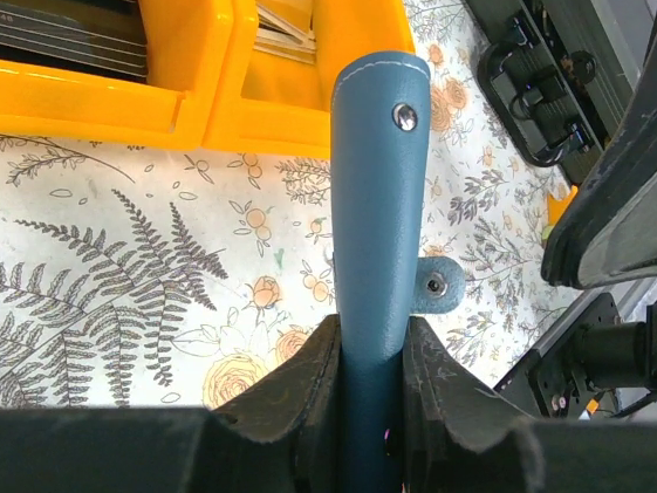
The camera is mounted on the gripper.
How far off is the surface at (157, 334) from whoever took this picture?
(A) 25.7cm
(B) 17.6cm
A
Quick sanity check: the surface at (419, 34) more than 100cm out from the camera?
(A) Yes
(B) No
B
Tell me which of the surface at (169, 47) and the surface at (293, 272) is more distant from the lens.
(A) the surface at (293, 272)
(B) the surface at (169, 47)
A
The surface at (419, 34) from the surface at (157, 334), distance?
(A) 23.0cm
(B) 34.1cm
B
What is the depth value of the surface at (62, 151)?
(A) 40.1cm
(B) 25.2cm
B
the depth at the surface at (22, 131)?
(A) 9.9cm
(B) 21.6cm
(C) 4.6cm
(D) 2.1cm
B
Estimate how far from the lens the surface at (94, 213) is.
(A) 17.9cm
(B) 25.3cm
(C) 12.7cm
B
